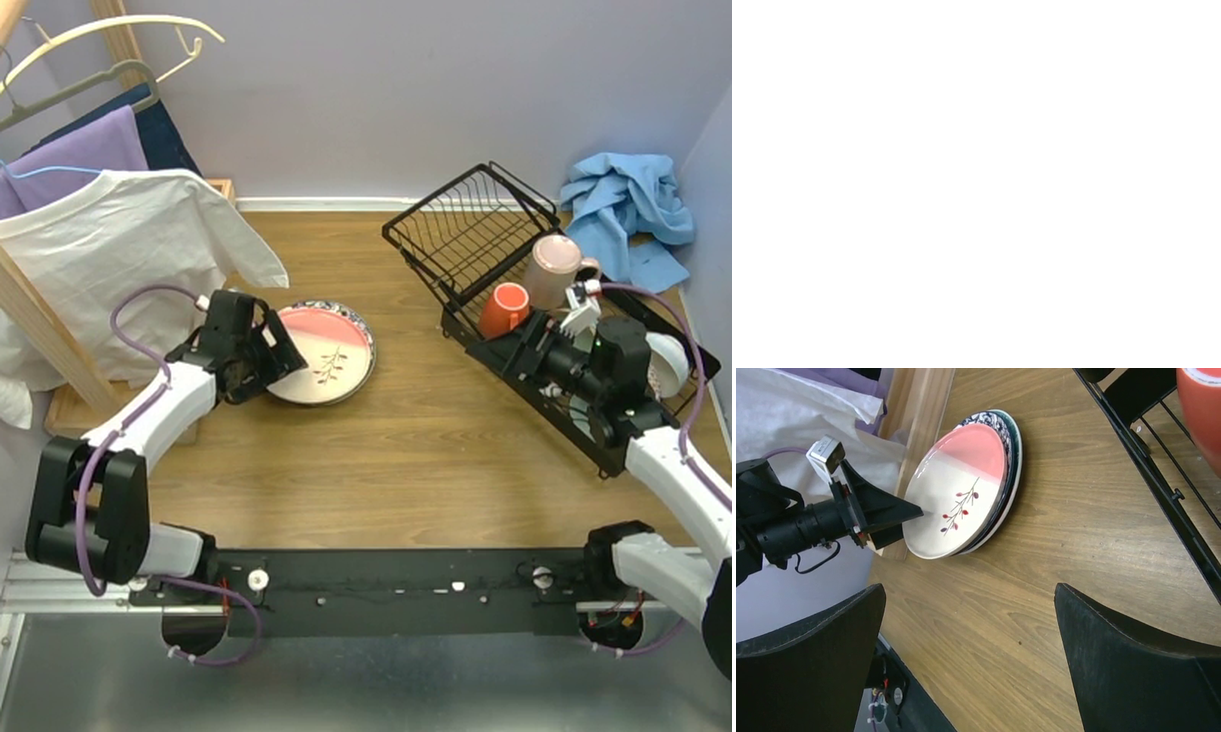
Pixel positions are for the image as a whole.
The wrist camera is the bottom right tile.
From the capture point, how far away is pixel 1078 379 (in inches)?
13.63

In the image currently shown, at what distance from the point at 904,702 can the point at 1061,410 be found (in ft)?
1.72

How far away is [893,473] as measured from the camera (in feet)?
1.95

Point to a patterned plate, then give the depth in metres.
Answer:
[1010,429], 0.380 metres

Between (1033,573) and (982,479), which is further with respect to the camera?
(982,479)

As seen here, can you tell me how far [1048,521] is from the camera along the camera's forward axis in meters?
0.35

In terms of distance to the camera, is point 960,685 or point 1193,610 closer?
point 1193,610

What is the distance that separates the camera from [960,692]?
414mm

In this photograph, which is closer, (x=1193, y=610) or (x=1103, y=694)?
(x=1103, y=694)

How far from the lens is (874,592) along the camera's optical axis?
13.7cm

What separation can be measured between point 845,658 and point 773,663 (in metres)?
0.04

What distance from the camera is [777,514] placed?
14.42 inches

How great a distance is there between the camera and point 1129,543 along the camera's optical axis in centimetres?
26.8

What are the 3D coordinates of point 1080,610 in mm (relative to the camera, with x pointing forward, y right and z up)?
(110, 37, -22)

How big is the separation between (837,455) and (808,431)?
8.6 cm

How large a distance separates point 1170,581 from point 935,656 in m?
0.36

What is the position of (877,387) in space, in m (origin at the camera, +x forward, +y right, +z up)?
(0.560, -0.196, 0.312)

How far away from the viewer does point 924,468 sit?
19.77 inches
